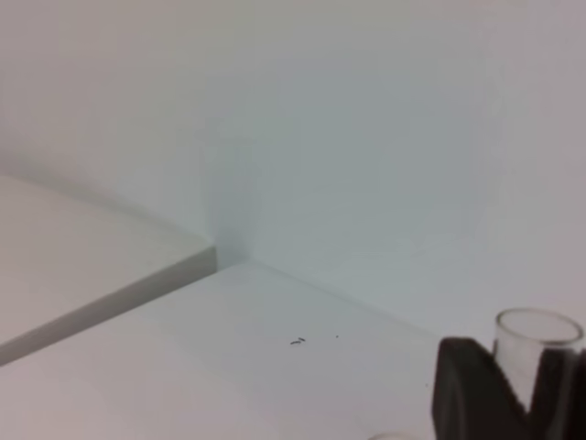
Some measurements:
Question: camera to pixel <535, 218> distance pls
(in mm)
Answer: 381 mm

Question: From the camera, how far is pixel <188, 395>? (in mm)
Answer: 390 mm

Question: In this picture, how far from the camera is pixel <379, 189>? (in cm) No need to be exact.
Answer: 45 cm

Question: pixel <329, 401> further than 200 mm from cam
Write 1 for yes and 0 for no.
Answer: 1

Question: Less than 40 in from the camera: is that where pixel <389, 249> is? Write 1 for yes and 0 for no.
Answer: 1

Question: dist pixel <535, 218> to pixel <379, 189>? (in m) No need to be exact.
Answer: 0.12 m

